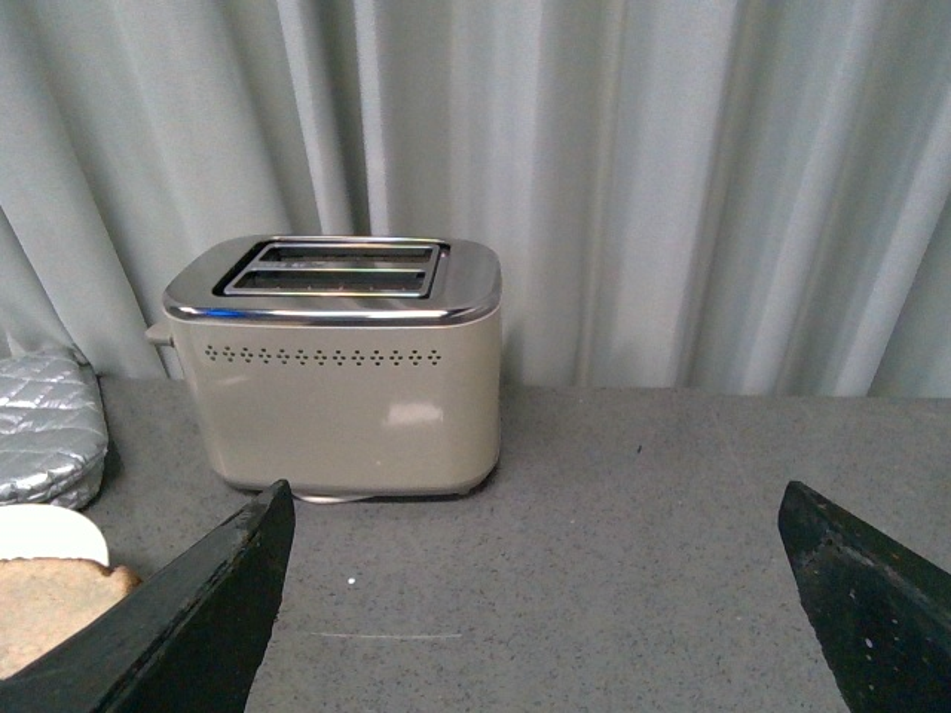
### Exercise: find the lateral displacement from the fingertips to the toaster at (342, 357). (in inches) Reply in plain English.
Centering the tool tip on the toaster at (342, 357) calls for a sideways translation of 4.1 in to the left.

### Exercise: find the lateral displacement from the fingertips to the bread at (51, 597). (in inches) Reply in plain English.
Centering the tool tip on the bread at (51, 597) calls for a sideways translation of 10.9 in to the left.

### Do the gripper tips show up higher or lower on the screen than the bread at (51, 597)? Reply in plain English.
In the image, the gripper tips appear higher than the bread at (51, 597).

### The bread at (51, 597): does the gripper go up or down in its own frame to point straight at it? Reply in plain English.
In gripper coordinates, the vertical direction toward the bread at (51, 597) is down.

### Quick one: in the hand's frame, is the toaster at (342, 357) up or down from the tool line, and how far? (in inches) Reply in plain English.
The TCP, moving up or down in the end effector's frame to center on the toaster at (342, 357), needs to go 5.4 in down.

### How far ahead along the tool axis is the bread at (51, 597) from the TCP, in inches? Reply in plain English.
The forward distance from the fingertips along the tool axis to the bread at (51, 597) is 6.6 in.

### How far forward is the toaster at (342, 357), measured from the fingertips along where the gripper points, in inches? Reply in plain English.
To be level with the toaster at (342, 357), the gripper must still advance 11.4 in.

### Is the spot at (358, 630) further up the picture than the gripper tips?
No.

